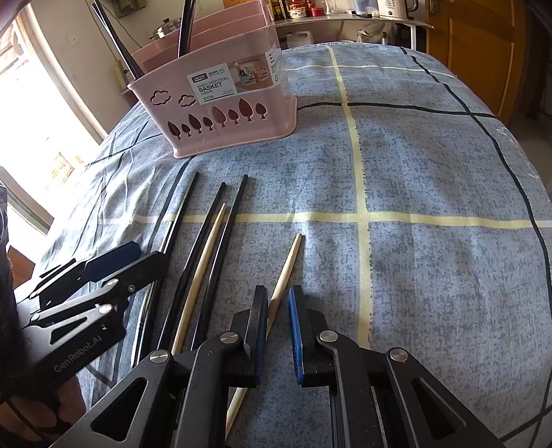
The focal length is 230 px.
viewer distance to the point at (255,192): 0.176 m
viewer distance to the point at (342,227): 0.139 m
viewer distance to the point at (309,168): 0.174 m
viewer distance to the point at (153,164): 0.245 m
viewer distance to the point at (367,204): 0.143 m
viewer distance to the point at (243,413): 0.092 m
